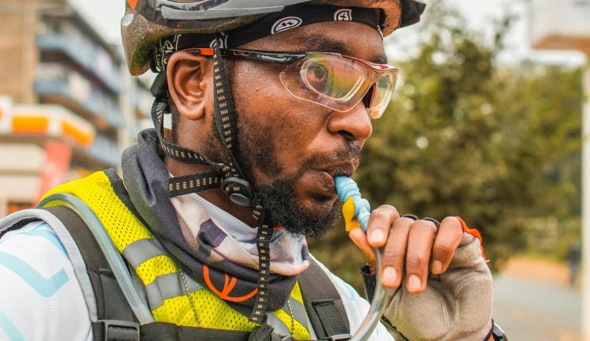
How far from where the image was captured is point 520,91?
7.37 meters

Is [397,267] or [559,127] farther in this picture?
[559,127]

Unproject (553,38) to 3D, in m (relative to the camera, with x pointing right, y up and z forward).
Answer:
(3.91, 1.99, 9.03)

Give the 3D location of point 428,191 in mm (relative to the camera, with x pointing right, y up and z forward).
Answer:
(1397, -225, 6261)

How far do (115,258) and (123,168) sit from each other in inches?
17.8

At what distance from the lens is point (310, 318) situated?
7.21 ft

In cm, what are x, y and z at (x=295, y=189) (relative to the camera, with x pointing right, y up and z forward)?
(0, -6, 198)

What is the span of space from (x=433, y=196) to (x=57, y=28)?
39121mm

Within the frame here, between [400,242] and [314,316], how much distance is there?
710mm

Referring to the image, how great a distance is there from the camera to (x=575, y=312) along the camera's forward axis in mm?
14818

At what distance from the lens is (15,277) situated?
1552mm

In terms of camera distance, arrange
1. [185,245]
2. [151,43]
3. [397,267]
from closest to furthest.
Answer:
[397,267], [185,245], [151,43]

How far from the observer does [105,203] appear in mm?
1926

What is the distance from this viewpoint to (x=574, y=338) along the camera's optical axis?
11171mm

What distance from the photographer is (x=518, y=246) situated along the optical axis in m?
8.19

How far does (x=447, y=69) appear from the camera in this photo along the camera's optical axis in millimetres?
7018

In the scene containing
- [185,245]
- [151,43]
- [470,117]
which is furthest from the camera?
[470,117]

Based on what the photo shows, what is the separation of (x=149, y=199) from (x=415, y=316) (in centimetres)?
92

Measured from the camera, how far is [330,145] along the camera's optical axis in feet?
6.54

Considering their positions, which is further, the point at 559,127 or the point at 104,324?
the point at 559,127

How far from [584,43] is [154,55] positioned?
8.53 metres

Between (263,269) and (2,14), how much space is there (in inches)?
1529

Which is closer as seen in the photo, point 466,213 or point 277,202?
point 277,202
